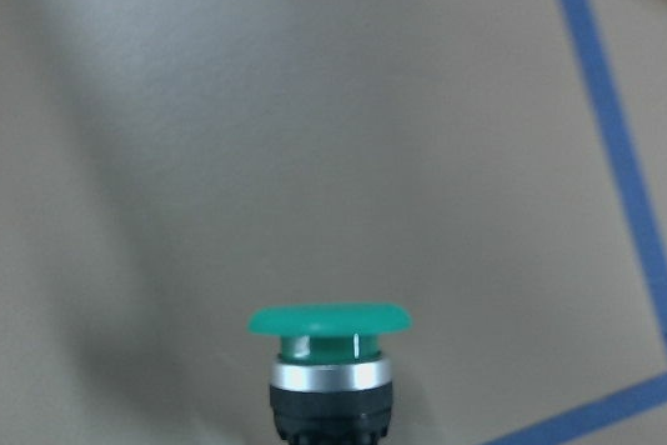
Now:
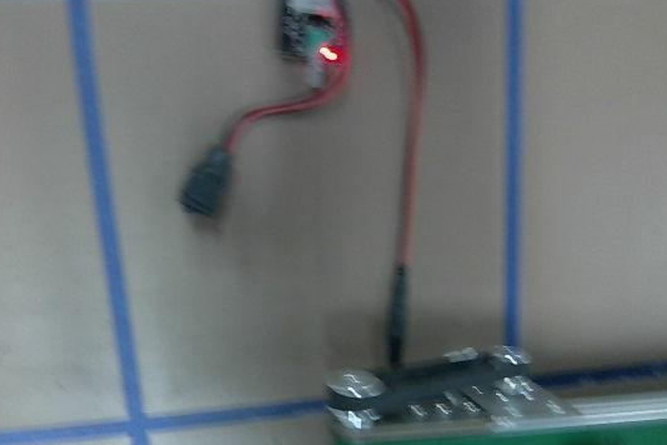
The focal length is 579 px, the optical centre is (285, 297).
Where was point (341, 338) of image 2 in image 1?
out of view
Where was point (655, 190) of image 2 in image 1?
out of view
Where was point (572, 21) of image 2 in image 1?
out of view
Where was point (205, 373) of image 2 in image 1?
out of view
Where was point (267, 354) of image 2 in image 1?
out of view
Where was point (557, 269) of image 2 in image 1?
out of view
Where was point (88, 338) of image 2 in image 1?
out of view
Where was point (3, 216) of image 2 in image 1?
out of view
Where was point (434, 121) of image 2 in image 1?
out of view
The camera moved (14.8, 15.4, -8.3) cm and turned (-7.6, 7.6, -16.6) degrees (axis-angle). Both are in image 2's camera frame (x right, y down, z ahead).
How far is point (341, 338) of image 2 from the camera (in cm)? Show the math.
Match in image 1: out of view, so can't triangulate
Depth ≈ 33.5 cm
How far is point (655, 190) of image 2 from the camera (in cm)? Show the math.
Match in image 1: out of view, so can't triangulate
Depth ≈ 34.7 cm
